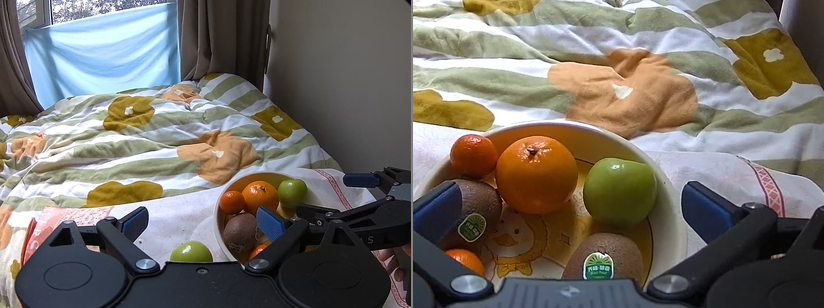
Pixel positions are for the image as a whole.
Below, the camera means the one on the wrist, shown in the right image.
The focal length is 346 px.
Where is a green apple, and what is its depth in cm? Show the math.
Pixel: (619, 191)
Opposite edges: (584, 186), (656, 200)
Size in the image = sqrt((656 - 584)^2 + (200 - 186)^2) = 73 px
Actual size ≈ 5.3 cm
Distance = focal length * actual size / size in the image = 346 * 5.3 / 73 = 25.1 cm
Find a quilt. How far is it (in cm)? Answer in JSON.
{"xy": [517, 41], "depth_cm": 77.0}
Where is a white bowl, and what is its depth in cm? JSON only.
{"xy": [670, 234], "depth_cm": 22.3}
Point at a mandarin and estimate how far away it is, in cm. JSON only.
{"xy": [474, 155], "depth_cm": 25.4}
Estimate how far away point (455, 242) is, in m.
0.21
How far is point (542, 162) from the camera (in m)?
0.24
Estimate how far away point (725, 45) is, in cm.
73.1
